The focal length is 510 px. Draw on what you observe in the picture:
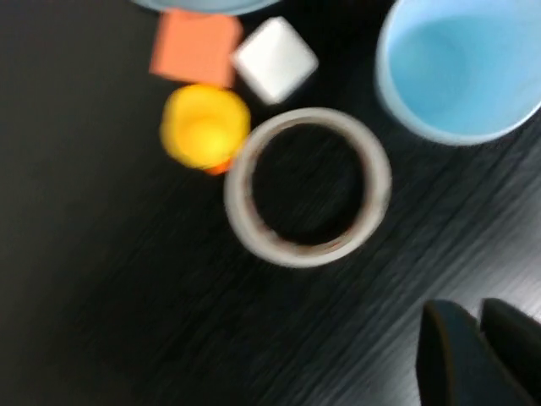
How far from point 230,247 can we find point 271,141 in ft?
0.235

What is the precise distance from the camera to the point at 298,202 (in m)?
0.321

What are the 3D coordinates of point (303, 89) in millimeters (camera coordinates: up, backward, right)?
(73, -317, 19)

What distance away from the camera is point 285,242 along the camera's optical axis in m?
0.320

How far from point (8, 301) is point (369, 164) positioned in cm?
24.5

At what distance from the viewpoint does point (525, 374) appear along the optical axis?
96 millimetres

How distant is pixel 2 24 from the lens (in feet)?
1.071

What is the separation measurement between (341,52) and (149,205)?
6.00 inches

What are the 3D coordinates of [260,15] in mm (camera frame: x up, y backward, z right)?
(117, -315, -7)

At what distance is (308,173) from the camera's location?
0.320 metres

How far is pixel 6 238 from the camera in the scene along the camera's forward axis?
332mm

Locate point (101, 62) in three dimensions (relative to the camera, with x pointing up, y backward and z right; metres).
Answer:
(0.091, -0.323, -0.107)

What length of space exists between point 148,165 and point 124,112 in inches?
1.41

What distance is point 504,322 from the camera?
103 mm

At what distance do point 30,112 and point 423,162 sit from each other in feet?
0.812

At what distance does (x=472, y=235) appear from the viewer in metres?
0.318

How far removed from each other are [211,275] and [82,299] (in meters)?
0.085

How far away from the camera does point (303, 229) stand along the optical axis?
0.321m
